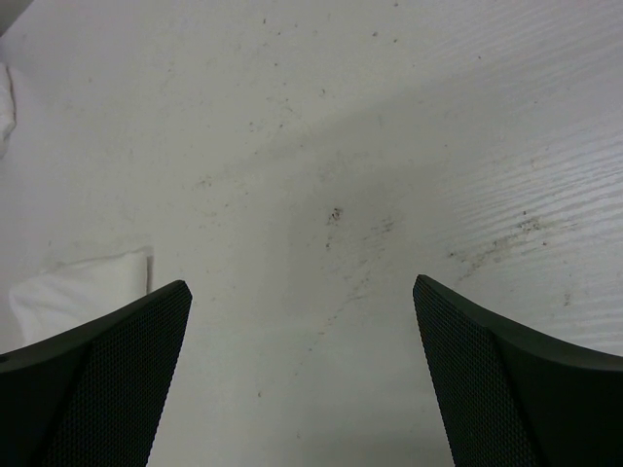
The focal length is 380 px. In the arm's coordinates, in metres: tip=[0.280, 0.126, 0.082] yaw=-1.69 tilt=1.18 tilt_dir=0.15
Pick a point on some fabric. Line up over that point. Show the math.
Fabric: at (56, 301)
Where the gripper would land: (370, 295)
Gap right in the picture ≈ -0.302 m
Gap up in the picture ≈ 0.010 m
Picture right, in the arm's axes = (cos(yaw), sin(yaw)) = (cos(-1.69), sin(-1.69)) = (-0.119, -0.993)
Picture up, in the arm's axes = (-sin(yaw), cos(yaw)) = (0.993, -0.119)
Move = gap right × picture right + gap up × picture up = -0.302 × (-0.119, -0.993) + 0.010 × (0.993, -0.119) = (0.046, 0.299) m
Target = tip + move = (0.280, 0.126) + (0.046, 0.299) = (0.326, 0.425) m
Distance to move = √(0.046² + 0.299²) = 0.303 m
Already lined up (within 0.02 m)? 0.303 ≥ 0.02, so no
